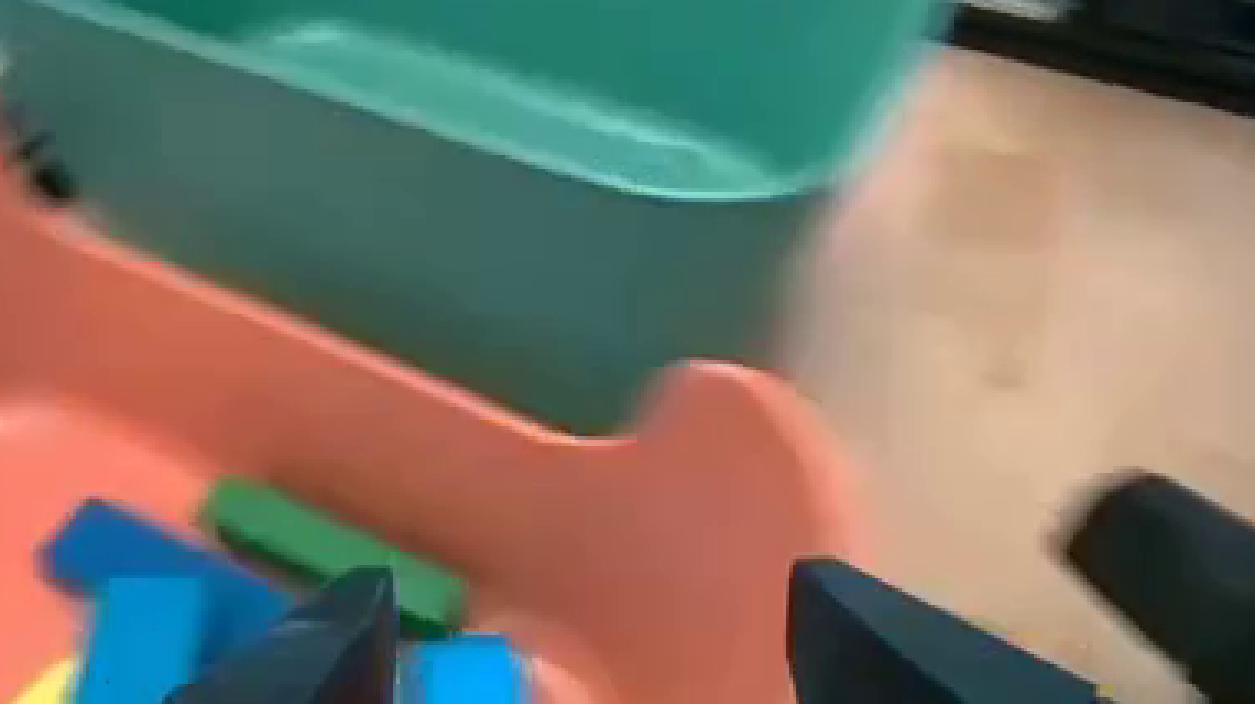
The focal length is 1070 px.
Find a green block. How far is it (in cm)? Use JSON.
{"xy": [262, 520], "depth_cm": 29.3}
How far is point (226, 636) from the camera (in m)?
0.275
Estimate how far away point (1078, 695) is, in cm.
7.4
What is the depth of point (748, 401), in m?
0.203
